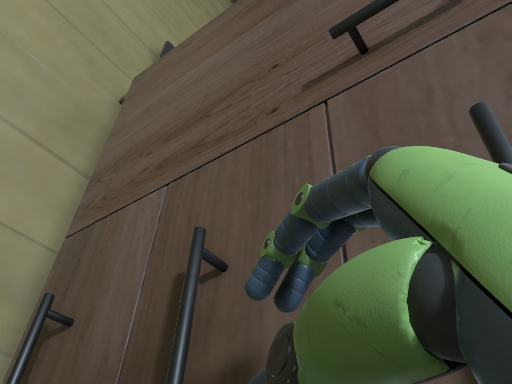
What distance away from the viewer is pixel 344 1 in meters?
0.529

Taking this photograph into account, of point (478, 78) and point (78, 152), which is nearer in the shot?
point (478, 78)

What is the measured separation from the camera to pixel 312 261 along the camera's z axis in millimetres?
205

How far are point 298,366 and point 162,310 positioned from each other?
1.012 ft

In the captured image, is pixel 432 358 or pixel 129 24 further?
pixel 129 24

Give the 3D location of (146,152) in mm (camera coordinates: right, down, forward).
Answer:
(-174, -63, 642)

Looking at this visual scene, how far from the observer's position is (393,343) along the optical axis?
78mm

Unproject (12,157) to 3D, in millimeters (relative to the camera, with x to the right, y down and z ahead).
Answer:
(-424, -60, 702)

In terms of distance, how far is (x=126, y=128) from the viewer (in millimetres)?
769

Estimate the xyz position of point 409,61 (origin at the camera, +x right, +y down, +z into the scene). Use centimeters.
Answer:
(14.5, -12.3, 38.1)

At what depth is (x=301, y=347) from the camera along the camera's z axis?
102mm

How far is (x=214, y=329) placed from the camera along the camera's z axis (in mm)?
336

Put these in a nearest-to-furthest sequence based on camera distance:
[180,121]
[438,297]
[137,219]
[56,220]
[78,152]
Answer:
[438,297], [137,219], [180,121], [56,220], [78,152]

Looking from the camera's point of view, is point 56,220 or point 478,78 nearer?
point 478,78

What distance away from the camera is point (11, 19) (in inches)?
31.93

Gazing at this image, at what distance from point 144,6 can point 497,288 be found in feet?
4.520

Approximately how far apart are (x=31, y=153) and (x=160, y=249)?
433mm

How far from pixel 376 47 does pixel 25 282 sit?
0.615 metres

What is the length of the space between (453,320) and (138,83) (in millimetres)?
915

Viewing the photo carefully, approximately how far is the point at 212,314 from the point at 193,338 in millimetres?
25

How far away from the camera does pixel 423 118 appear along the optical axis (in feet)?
1.081

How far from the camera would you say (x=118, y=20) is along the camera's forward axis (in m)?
1.108

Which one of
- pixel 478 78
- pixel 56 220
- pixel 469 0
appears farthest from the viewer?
pixel 56 220
